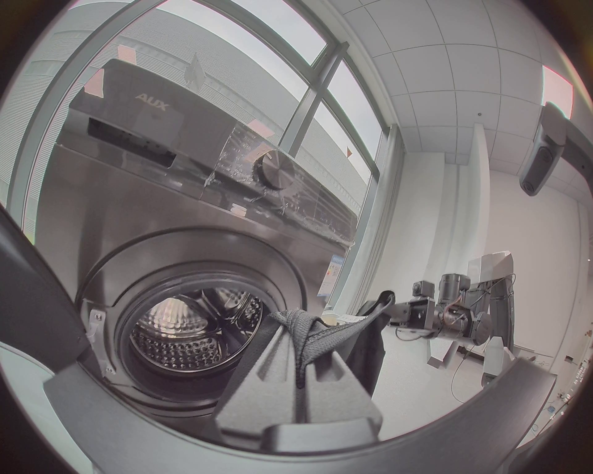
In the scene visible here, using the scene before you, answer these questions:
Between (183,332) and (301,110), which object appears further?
(301,110)

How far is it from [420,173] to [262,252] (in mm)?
3007

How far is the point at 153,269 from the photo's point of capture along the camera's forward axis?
0.158 m

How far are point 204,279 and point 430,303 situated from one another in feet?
1.148

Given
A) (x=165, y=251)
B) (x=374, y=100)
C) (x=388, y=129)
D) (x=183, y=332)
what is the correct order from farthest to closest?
(x=388, y=129)
(x=374, y=100)
(x=183, y=332)
(x=165, y=251)

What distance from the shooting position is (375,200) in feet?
6.232

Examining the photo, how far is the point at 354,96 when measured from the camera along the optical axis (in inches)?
55.66

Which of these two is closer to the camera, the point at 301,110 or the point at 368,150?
the point at 301,110

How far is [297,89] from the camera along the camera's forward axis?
103.3 cm

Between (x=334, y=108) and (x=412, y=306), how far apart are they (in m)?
1.617

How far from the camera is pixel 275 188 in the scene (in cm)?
22.7

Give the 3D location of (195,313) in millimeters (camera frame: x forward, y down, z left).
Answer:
(469, 270, 351)

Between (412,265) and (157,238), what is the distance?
2.610 m

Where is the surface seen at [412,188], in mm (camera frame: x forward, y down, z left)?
(2172, -774, -1861)

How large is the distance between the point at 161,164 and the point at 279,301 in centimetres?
29.9

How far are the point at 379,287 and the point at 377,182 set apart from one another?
152.0 cm

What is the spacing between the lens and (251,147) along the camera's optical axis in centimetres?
19.8

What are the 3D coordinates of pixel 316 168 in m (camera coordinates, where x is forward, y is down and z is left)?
(1.311, -0.590, -0.171)

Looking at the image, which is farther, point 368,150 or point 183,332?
point 368,150

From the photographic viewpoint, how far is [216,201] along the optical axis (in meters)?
0.186

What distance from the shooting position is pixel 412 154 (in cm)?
224.6

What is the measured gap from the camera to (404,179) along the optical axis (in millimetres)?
2272

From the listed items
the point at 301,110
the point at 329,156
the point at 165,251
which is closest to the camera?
the point at 165,251
